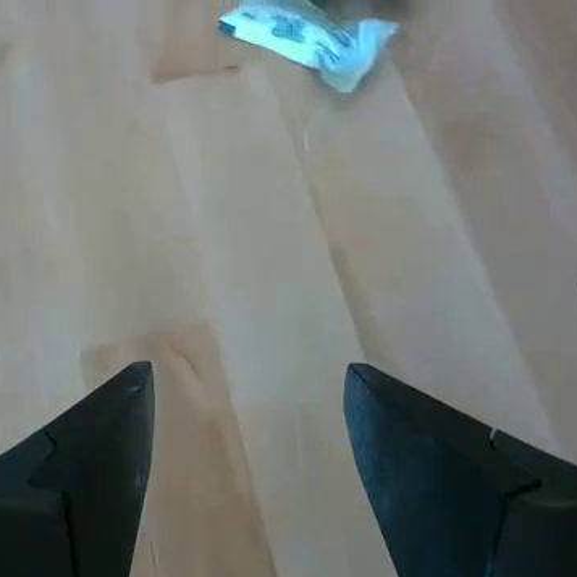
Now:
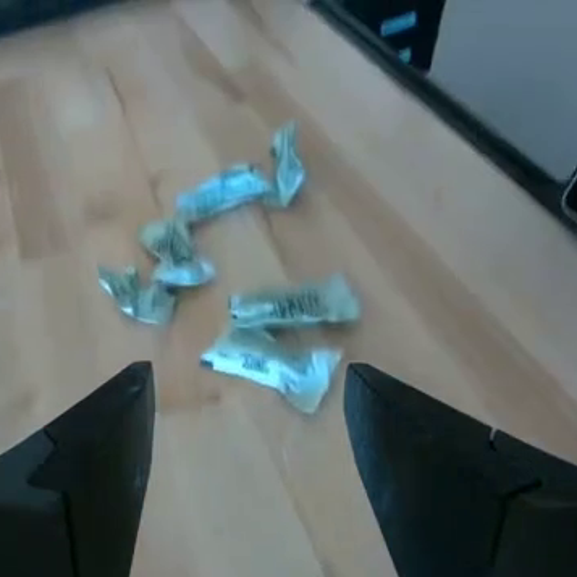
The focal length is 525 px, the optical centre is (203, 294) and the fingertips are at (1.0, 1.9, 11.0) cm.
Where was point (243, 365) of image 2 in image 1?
[273, 31]
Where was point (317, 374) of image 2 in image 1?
[361, 48]
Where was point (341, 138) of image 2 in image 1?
out of view
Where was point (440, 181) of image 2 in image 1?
out of view
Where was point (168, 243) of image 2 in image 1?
out of view
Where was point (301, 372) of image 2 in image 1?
[342, 43]
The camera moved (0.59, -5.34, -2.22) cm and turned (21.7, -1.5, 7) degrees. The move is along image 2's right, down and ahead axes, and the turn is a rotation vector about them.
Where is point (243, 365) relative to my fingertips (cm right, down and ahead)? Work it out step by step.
Same point in image 1: (273, 31)
Lens distortion: small
With the camera's turn undone = (273, 31) rotated by (-21.7, 1.5, -7) degrees = (261, 242)
Disparity in y = 242 − 365 = -123 px
Pixels from centre = 242 − 294 = -52 px
Depth = (focal length × move down − pixels from centre × move ahead) / disparity = (525 × (-5.34) − (-52) × (-2.22)) / (-123) = (-2803.5 − 115.44) / (-123) = -2918.94 / (-123) = 23.7 cm
Right of the camera = (x − centre x) × depth / focal length = (243 − 203) × 23.7 / 525 = 1.8 cm
Down from the camera = (y − centre y) × depth / focal length = (365 − 294) × 23.7 / 525 = 3.2 cm
From the fingertips = (right, down, depth) − fingertips = (1.8, 3.2, 23.7) − (1.0, 1.9, 11.0) = (0.8, 1.3, 12.7) cm
Between the fingers? no
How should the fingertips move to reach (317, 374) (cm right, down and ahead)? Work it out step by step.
Same point in image 1: (361, 48)
Lens distortion: small
With the camera's turn undone = (361, 48) rotated by (-21.7, 1.5, -7) degrees = (343, 245)
Disparity in y = 245 − 374 = -129 px
Pixels from centre = 245 − 294 = -49 px
Depth = (focal length × move down − pixels from centre × move ahead) / disparity = (525 × (-5.34) − (-49) × (-2.22)) / (-129) = (-2803.5 − 108.78) / (-129) = -2912.28 / (-129) = 22.6 cm
Right of the camera = (x − centre x) × depth / focal length = (317 − 203) × 22.6 / 525 = 4.9 cm
Down from the camera = (y − centre y) × depth / focal length = (374 − 294) × 22.6 / 525 = 3.4 cm
From the fingertips = (right, down, depth) − fingertips = (4.9, 3.4, 22.6) − (1.0, 1.9, 11.0) = (3.9, 1.5, 11.6) cm
Between the fingers? no
